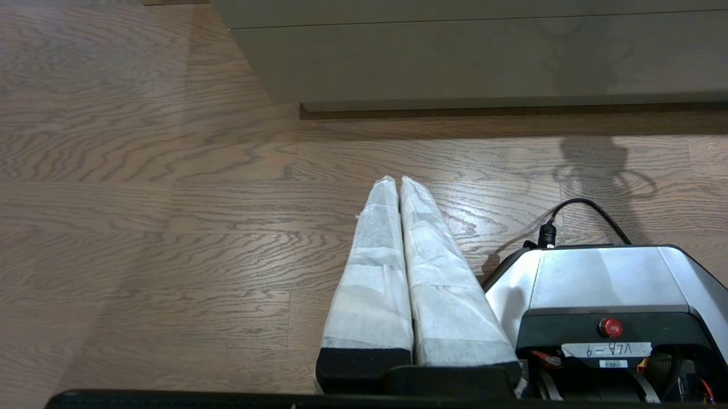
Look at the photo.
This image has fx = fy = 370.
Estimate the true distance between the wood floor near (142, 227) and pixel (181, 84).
Approximately 382 mm.

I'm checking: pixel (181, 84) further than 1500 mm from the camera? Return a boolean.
False

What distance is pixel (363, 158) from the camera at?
Approximately 888 mm.

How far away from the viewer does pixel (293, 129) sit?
Approximately 914 mm.

